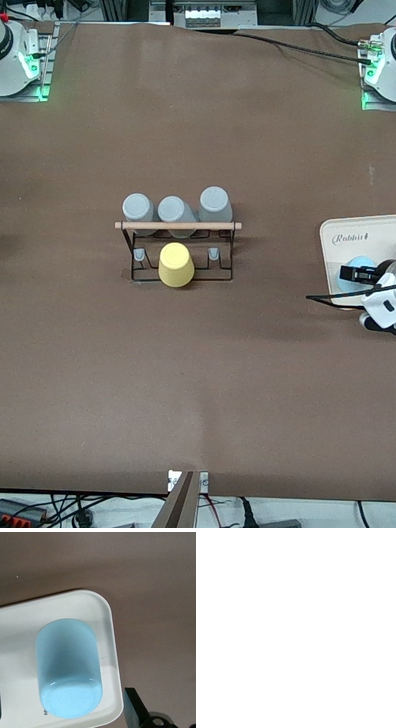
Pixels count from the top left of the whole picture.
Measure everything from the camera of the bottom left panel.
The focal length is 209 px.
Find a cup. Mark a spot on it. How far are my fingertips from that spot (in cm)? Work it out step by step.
Where the fingertips would meet: pixel (63, 692), depth ≈ 16.4 cm
Cup: pixel (67, 667), depth ≈ 17.8 cm
Ahead = object depth − fingertip depth = 17.8 − 16.4 = 1.4 cm
Right of the fingertips ≈ 0.2 cm
Down from the fingertips ≈ -1.6 cm
Total distance = √(ahead² + right² + down²) = √(1.4² + 0.2² + (-1.6)²) = 2.1 cm
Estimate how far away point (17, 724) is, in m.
0.304
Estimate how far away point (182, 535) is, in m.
0.219
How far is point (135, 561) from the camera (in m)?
0.225
